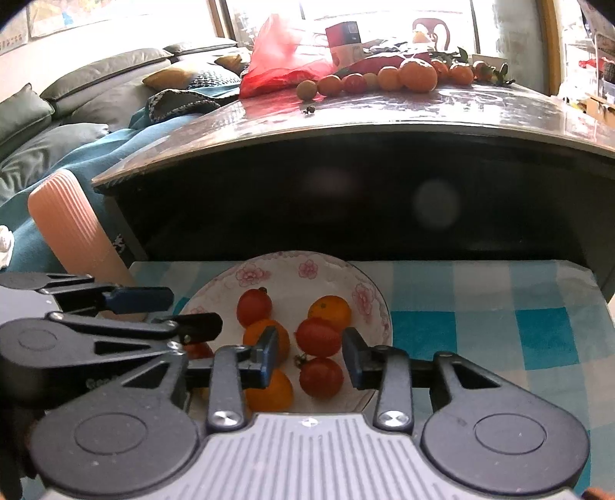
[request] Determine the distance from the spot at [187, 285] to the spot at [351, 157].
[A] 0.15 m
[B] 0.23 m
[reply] [B] 0.23 m
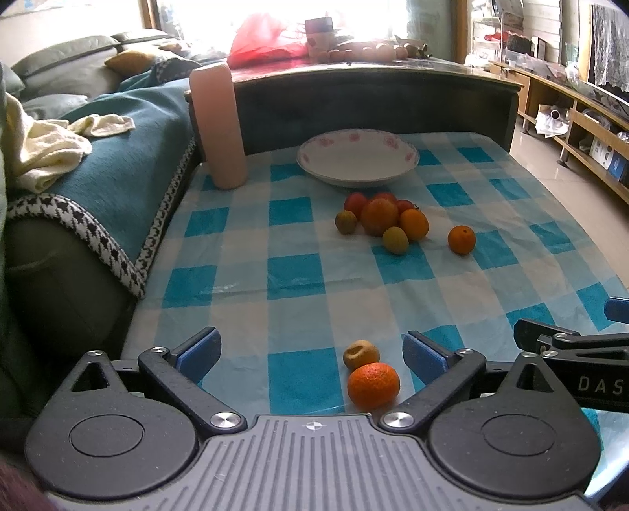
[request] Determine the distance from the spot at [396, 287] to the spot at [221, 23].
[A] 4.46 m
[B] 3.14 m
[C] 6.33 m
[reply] [B] 3.14 m
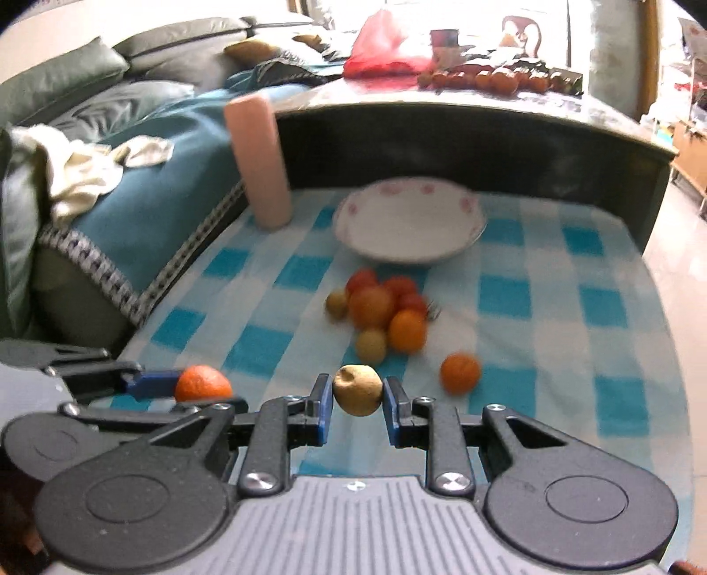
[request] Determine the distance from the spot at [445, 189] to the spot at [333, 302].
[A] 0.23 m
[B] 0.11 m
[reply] [A] 0.23 m
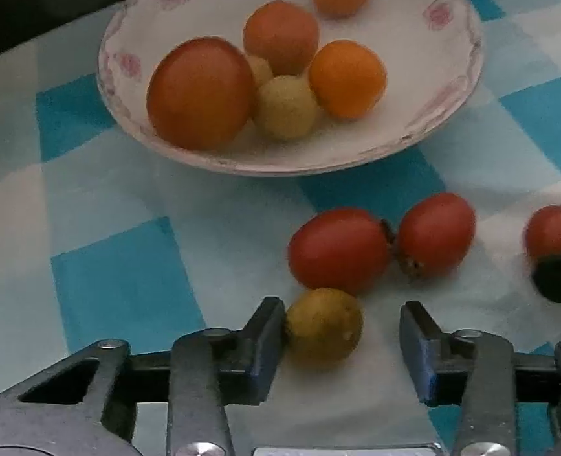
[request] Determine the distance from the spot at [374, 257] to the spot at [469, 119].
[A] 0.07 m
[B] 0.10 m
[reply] [B] 0.10 m
